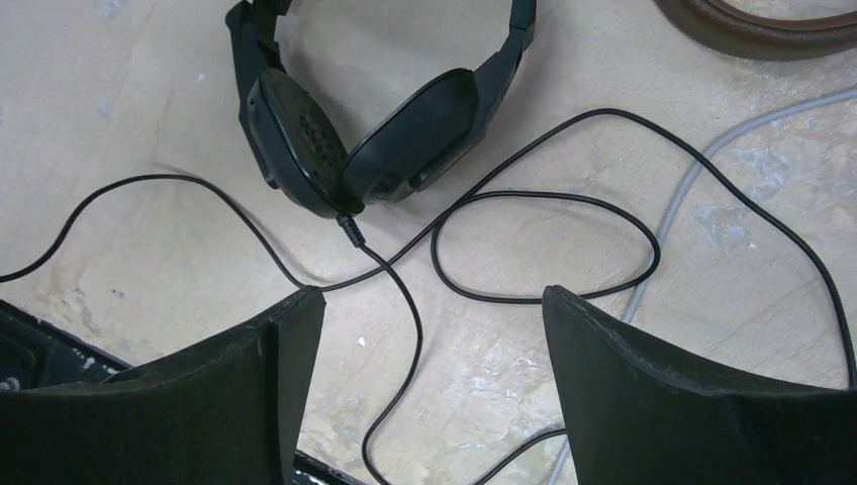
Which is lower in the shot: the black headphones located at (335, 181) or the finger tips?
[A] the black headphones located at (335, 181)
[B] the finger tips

B

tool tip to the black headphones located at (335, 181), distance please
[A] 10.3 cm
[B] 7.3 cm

A

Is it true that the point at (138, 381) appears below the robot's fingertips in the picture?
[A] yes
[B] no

A

